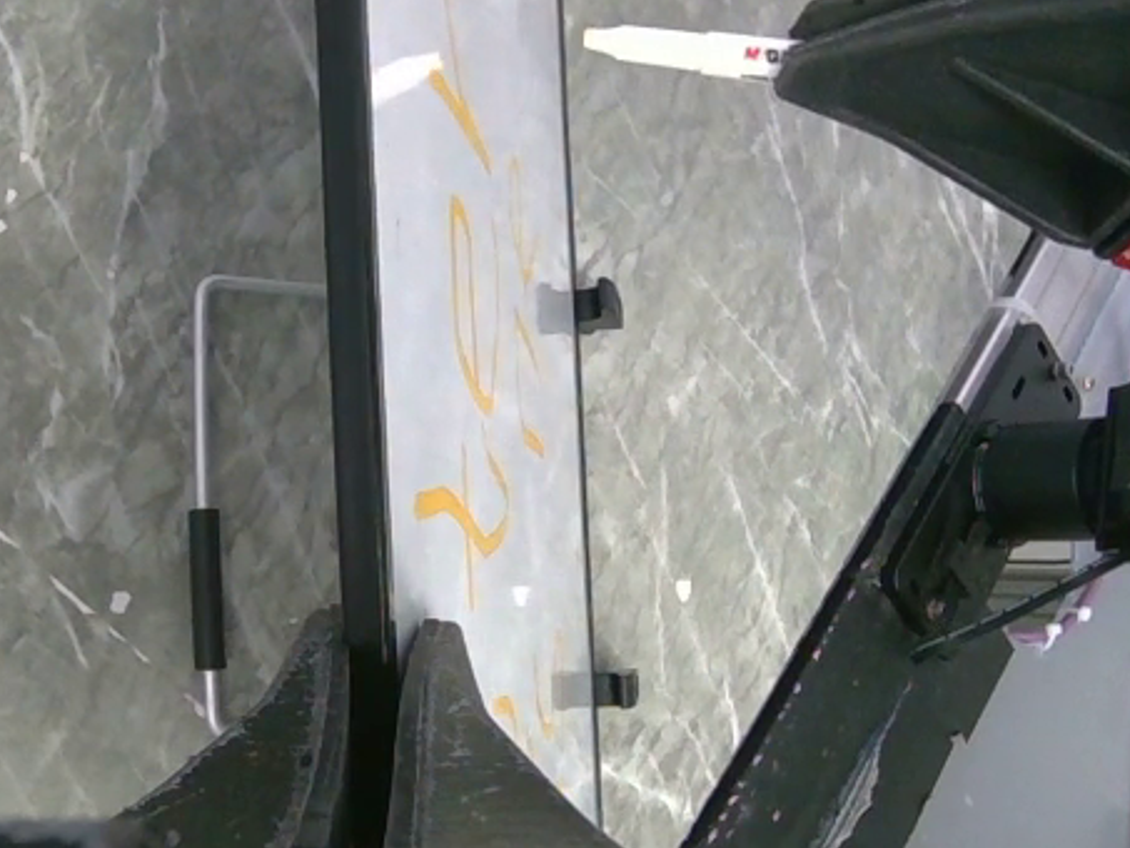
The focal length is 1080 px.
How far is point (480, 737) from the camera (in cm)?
9.8
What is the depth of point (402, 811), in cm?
8.2
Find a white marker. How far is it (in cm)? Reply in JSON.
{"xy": [742, 58], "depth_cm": 25.0}
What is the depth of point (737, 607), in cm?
48.9
